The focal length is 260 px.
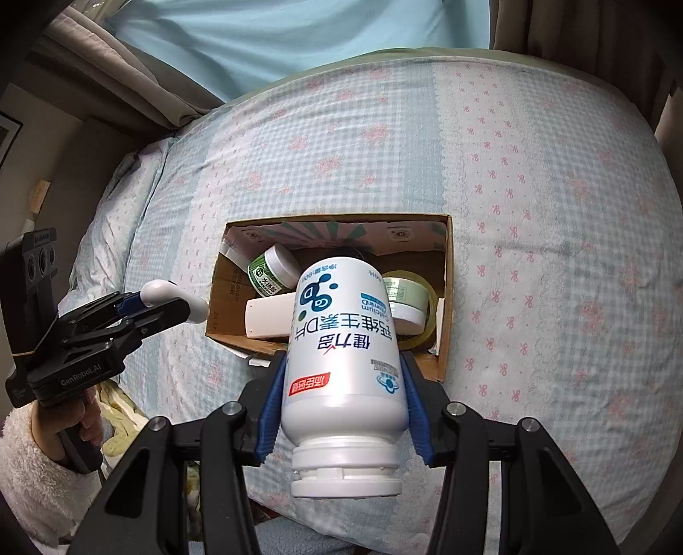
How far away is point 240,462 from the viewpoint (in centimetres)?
6.2

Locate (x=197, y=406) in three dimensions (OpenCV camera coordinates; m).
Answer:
(-0.294, 0.233, 0.442)

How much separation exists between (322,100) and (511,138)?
15.91 inches

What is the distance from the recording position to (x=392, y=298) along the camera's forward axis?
260 millimetres

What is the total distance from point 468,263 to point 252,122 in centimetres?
61.7

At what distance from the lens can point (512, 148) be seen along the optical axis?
0.305 metres

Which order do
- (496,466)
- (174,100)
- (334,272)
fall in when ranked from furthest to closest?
(174,100)
(496,466)
(334,272)

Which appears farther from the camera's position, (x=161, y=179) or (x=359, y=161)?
(x=161, y=179)

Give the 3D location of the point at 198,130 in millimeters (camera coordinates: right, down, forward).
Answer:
(-478, -538, 654)

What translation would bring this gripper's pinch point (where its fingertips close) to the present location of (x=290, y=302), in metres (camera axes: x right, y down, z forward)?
(-0.067, -0.024, 0.207)

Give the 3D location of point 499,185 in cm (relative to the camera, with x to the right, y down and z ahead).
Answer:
(22.9, -15.4, 30.8)

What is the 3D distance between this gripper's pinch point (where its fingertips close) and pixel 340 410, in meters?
0.051

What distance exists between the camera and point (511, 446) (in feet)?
0.197

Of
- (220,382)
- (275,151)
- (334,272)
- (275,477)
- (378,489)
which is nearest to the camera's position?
(378,489)

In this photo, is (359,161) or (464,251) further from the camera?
(359,161)

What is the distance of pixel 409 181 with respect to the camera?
0.364m

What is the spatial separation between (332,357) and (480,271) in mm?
290

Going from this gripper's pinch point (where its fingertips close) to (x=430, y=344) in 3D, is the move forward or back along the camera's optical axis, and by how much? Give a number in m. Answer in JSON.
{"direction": "forward", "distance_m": 0.168}

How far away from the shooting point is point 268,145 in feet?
1.654

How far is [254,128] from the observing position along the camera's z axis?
1.797 feet

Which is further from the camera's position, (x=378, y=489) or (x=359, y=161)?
(x=359, y=161)

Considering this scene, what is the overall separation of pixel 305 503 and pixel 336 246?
0.415 metres

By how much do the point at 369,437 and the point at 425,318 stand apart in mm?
217

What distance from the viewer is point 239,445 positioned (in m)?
0.065

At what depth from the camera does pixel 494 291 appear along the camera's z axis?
296 millimetres

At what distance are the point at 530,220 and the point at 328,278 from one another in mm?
328

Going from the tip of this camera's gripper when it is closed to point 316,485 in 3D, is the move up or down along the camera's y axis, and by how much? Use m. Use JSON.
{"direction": "down", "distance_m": 0.024}
